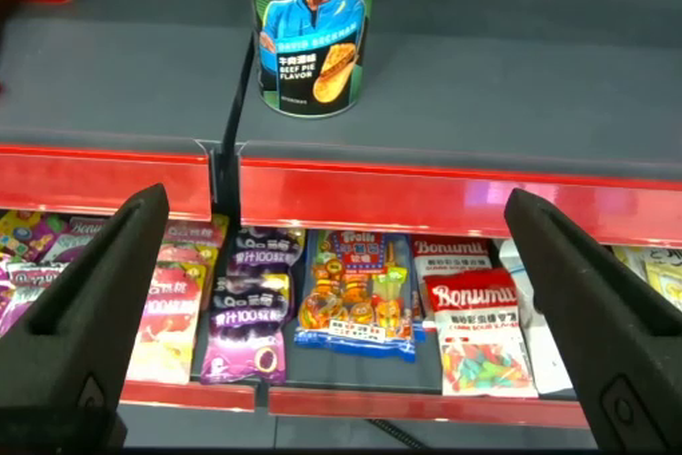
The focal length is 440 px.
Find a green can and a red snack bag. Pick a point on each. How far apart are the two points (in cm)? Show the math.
Green can: at (312, 6), depth ≈ 21.3 cm
Red snack bag: at (472, 295), depth ≈ 60.4 cm
Offset in the image plane ≈ 30.6 cm
Depth offset = 60.4 - 21.3 = 39.1 cm
Straight-line distance = √(offset in the image plane² + depth offset²) = √(30.6² + 39.1²) = 49.7 cm
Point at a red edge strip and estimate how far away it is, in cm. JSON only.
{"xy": [294, 402], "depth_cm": 56.9}
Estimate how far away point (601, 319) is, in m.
0.084
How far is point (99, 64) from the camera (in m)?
0.298
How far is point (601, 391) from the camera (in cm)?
8.5
